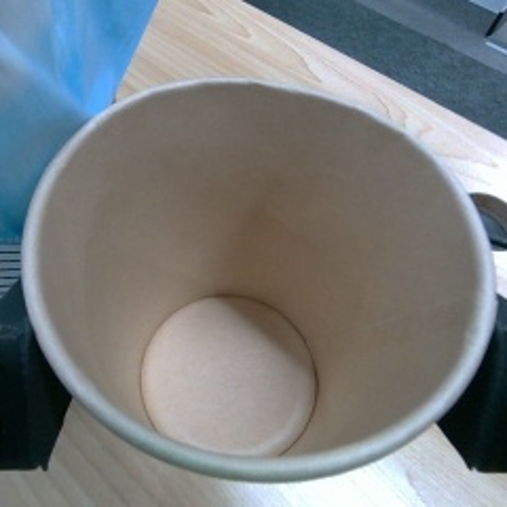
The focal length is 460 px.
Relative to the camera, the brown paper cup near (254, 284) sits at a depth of seventeen centimetres.
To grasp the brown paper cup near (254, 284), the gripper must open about seven centimetres.
